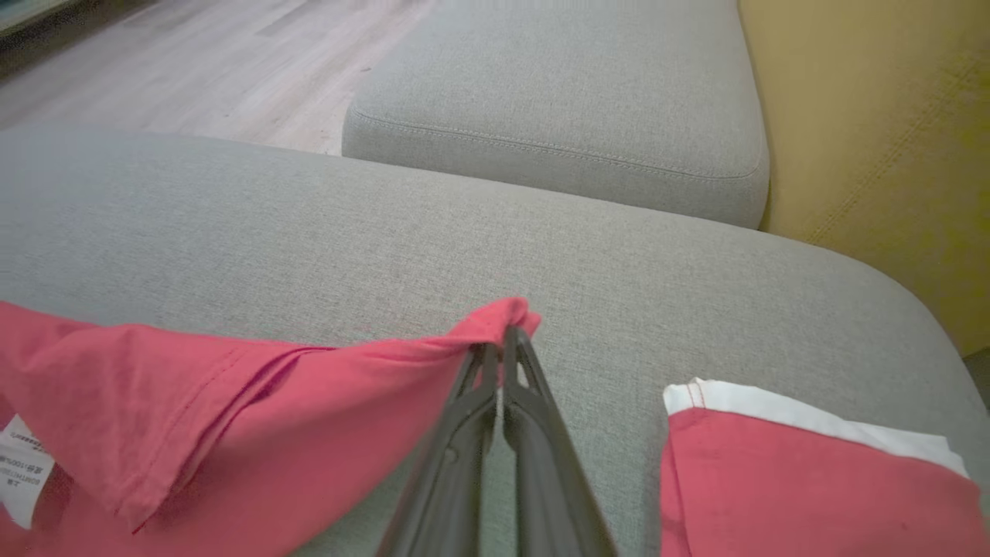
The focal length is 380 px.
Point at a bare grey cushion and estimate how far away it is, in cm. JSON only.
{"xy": [585, 99], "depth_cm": 44.7}
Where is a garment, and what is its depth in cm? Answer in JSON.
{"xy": [214, 432], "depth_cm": 12.6}
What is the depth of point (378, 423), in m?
0.13
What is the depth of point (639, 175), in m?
0.42
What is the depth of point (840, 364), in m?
0.24
